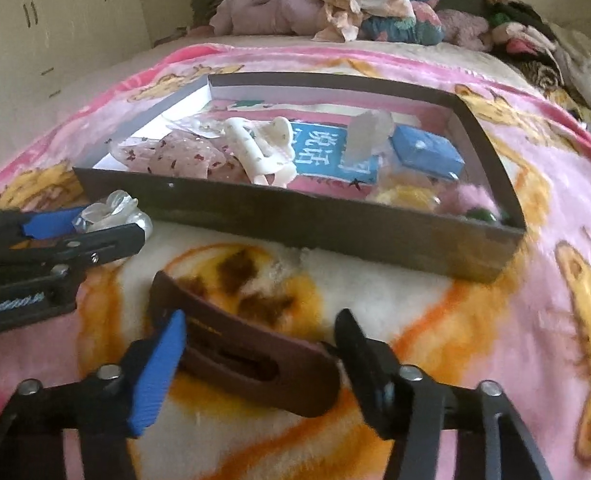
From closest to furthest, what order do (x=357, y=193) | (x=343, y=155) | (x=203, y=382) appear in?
1. (x=203, y=382)
2. (x=357, y=193)
3. (x=343, y=155)

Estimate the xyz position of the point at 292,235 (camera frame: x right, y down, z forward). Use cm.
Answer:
(-0.1, -0.2, 15.5)

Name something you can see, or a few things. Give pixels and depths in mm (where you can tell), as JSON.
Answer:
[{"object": "brown oval barrette", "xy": [244, 353], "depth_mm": 109}, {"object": "pink fleece blanket", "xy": [527, 194]}, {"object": "dark shallow cardboard box", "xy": [311, 218], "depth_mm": 142}]

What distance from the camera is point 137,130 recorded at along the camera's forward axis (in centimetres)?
23.7

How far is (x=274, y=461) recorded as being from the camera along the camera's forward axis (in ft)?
0.293

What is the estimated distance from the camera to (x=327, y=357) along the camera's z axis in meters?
0.100

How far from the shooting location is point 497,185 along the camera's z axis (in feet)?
0.503

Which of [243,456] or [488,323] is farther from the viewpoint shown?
[488,323]

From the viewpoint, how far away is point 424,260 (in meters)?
0.140

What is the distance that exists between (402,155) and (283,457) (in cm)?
16.2

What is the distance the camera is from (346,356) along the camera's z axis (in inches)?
3.85

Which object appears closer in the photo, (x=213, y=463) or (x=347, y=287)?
(x=213, y=463)

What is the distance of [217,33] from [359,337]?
66.53 inches

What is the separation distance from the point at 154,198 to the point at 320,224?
102 millimetres

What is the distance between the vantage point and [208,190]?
14.8 cm

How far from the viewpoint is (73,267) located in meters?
0.104

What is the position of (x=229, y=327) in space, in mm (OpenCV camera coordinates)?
(-25, 34, 110)

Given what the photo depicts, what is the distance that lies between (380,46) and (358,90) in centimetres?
71.0
